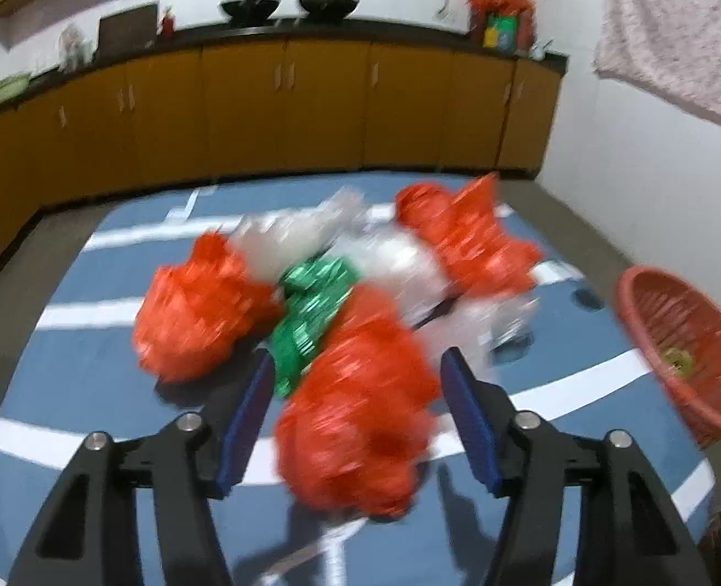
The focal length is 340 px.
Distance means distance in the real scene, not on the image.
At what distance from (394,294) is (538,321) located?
132 millimetres

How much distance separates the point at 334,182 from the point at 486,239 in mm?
283

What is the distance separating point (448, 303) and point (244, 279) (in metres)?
0.142

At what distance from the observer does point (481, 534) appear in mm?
137

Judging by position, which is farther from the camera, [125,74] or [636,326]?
[125,74]

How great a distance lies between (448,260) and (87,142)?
1.800 metres

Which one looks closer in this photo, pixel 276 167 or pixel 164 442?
pixel 164 442

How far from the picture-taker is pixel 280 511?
0.146 metres

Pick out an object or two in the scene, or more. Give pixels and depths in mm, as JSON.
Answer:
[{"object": "blue striped cloth", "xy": [85, 369], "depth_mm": 190}, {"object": "green foil wrapper", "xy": [311, 309], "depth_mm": 207}]

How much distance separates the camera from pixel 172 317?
0.167 meters

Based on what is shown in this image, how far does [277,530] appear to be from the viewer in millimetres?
137

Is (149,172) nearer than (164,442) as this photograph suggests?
No

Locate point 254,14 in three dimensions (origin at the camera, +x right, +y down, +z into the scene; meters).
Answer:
(-0.508, -1.306, 1.137)

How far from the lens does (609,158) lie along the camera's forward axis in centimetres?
126.7

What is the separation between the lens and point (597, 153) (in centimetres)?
134.0

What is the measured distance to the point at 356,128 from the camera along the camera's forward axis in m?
1.473

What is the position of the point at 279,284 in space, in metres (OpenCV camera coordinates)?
(-0.056, -0.006, 0.233)

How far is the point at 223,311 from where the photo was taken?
0.188m
